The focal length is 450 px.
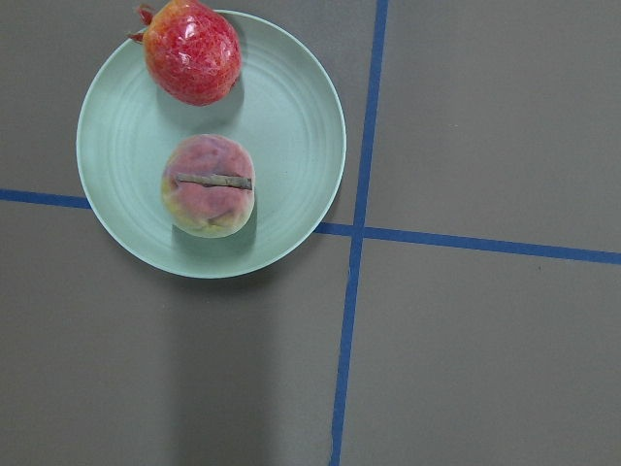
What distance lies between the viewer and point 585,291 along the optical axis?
1.330 ft

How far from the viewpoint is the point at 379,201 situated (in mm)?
409

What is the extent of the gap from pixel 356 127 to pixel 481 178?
12.3 cm

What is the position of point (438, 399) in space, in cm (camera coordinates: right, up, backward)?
(11.5, -15.1, -40.3)

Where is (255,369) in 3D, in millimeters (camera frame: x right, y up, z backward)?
(-50, -125, -404)

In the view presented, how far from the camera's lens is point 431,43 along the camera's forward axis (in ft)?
1.354

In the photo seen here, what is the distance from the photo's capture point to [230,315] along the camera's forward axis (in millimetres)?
406

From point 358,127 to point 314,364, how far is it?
219 mm

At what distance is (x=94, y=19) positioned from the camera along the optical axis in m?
0.414

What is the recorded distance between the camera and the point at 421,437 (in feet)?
1.318

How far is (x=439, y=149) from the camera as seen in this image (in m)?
0.410

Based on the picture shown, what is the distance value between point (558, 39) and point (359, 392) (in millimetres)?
372

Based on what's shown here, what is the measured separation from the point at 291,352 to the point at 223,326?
2.59 inches

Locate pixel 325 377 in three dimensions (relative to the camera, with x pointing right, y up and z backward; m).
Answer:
(0.013, -0.132, -0.404)

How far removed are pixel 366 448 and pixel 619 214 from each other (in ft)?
1.028

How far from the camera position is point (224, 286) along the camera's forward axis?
40.7 centimetres

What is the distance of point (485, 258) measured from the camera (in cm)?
40.6

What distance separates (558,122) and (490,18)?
115 mm
